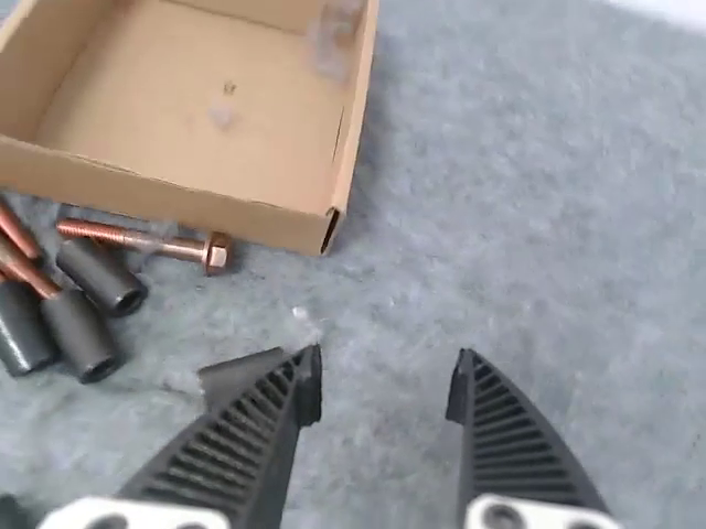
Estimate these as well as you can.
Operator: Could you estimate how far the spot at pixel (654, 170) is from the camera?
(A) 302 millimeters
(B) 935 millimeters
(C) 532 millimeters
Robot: A
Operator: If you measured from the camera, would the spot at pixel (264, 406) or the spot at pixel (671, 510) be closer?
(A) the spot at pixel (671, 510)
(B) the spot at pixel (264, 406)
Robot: B
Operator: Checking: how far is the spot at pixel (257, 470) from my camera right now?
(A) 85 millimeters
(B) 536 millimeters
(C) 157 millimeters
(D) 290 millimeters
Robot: A
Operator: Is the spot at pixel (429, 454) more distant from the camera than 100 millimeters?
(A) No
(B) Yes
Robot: B
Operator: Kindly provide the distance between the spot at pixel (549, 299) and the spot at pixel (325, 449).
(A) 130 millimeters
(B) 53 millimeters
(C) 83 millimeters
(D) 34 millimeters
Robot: A
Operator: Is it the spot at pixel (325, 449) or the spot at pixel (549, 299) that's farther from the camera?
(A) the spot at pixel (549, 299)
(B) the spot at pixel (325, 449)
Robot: A
